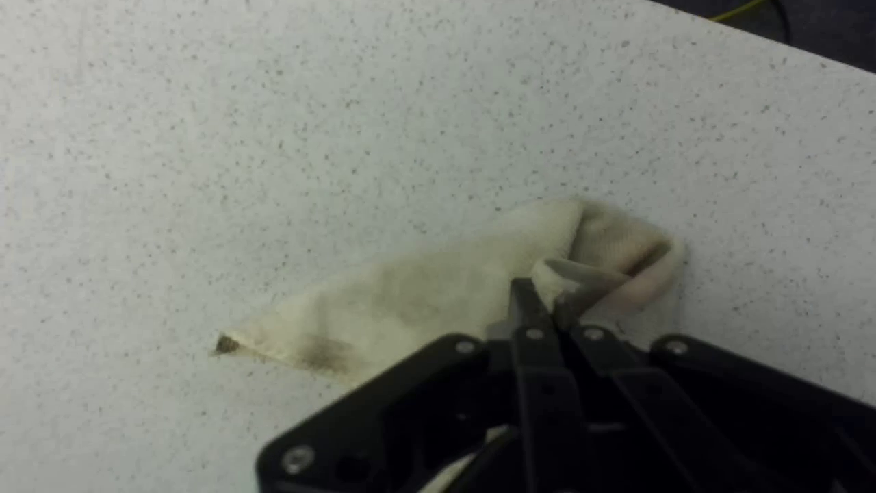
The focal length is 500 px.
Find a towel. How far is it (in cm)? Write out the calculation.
Position in the image: (342, 331)
Opposite edges: (239, 324), (682, 260)
Apparent size = √((682 − 239)² + (324 − 260)²) = 448 px
True size ≈ 20.8 cm
Distance from the camera = focal length × true size / apparent size = 500 × 20.8 / 448 = 23.2 cm
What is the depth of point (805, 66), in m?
0.20
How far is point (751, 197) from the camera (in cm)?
22.1
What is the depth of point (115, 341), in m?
0.25
